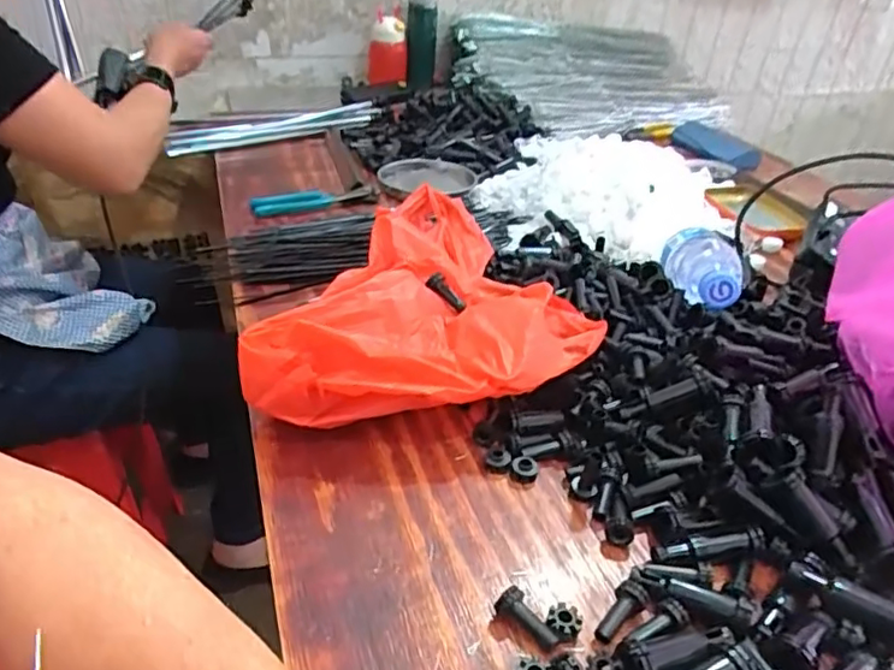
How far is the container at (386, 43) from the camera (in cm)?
129.0
